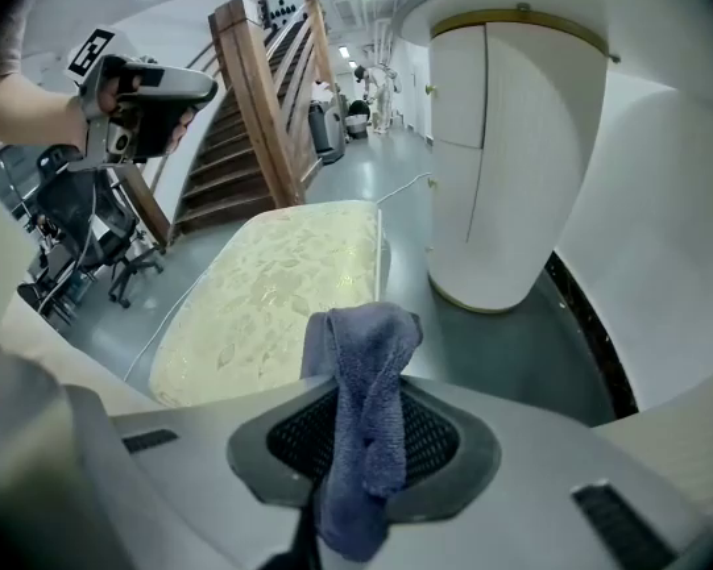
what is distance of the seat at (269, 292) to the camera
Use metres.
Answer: 0.196 m from the camera.
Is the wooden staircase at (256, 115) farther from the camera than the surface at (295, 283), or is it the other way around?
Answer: It would be the wooden staircase at (256, 115).
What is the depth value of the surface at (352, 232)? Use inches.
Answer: Depth: 9.8 in.
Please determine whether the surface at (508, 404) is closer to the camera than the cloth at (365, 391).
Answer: yep
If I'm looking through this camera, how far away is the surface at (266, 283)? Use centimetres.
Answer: The surface at (266, 283) sits about 20.6 cm away.
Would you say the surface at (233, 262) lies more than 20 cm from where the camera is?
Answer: yep
